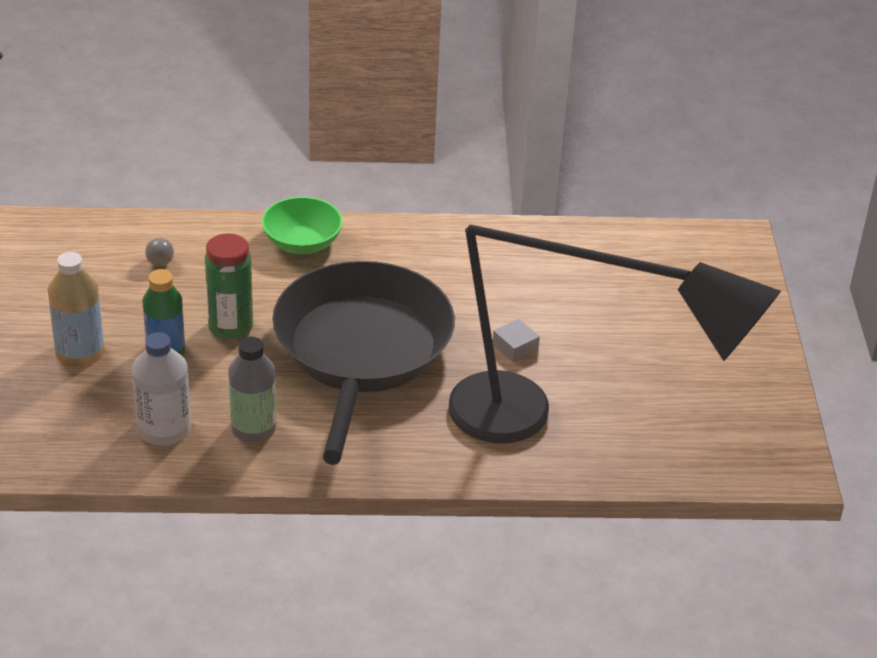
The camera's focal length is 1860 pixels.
- camera to the surface at (x=647, y=399) distance pls
- Roughly 7.9 ft.
- Estimate the distance between the camera and the block at (x=516, y=340).
- It's roughly 8.0 ft from the lens.
- Depth of the bowl at (x=301, y=224) from the viewer?
- Roughly 8.7 ft.
- At what distance from the camera does the surface at (x=240, y=318) appear?
- About 8.0 ft from the camera.
- Depth of the bottle at (x=161, y=392) from the viewer?
- Close to 7.4 ft.
- How far is the surface at (x=768, y=617) to the bowl at (x=301, y=224)?
- About 3.7 ft, straight-line.
- How far apart are the surface at (x=419, y=140) and the surface at (x=253, y=206) in real space, point to point?
- Around 1.3 ft, point to point.
